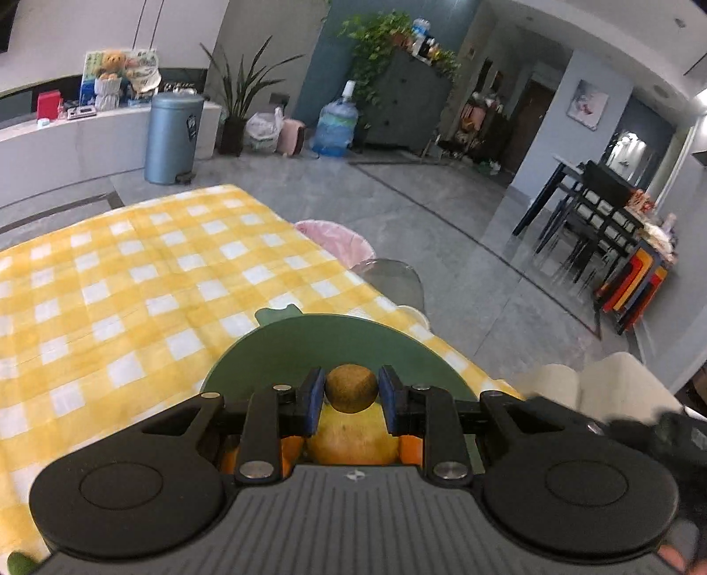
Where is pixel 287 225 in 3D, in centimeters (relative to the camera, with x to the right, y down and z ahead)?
(-10.2, -10.2, 48.3)

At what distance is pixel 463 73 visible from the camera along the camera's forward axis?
3.33 metres

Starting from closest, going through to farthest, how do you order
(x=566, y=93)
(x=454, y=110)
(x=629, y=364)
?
1. (x=629, y=364)
2. (x=566, y=93)
3. (x=454, y=110)

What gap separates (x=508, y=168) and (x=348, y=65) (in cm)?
340.4

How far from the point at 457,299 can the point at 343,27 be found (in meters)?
2.06

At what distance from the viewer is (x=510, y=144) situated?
4.40 meters

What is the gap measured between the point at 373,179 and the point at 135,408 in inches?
84.45

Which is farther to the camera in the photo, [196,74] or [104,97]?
[196,74]

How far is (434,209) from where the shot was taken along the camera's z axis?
2092 millimetres

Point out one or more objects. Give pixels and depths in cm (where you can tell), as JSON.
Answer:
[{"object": "small green fruit", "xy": [18, 564]}, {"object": "glass side table", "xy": [393, 277]}, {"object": "brown kiwi", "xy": [351, 388], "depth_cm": 13.2}, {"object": "pink-lined bin", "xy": [336, 239], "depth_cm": 90.7}, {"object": "green bowl", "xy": [309, 341], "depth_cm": 24.0}, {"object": "yellow fruit", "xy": [354, 438], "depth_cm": 19.9}]

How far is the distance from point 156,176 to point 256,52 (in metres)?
1.04

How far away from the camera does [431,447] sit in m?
0.07

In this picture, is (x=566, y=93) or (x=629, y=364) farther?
(x=566, y=93)

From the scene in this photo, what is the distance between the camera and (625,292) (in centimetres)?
163.3

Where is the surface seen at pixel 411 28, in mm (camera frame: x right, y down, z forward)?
(460, -2174, 2027)

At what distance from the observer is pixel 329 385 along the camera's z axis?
0.14 metres

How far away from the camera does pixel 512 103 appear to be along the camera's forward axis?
162.90 inches

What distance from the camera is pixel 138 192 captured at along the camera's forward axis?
3.795 feet
